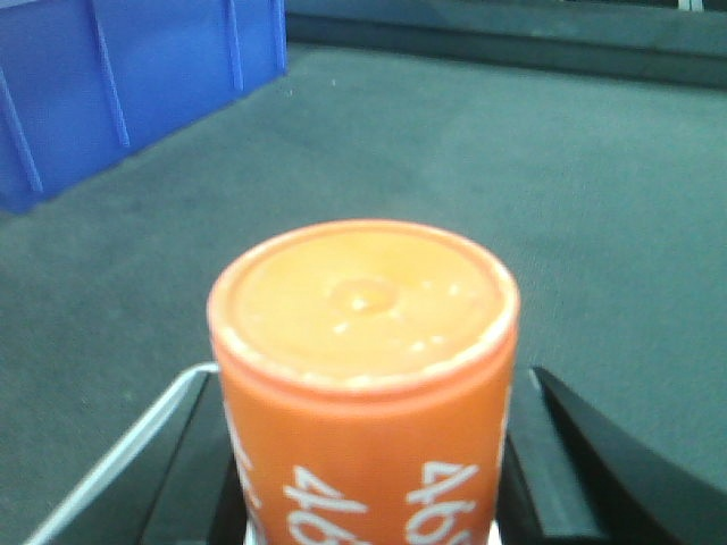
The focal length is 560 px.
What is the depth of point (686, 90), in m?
0.714
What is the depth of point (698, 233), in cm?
43.6
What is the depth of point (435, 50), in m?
0.833
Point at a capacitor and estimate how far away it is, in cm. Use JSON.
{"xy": [365, 376], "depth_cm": 6.4}
